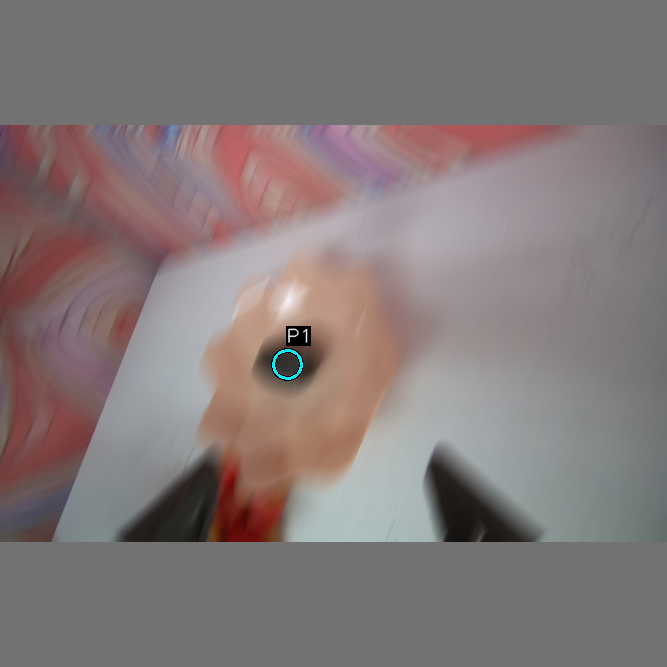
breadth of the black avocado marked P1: 2.0in
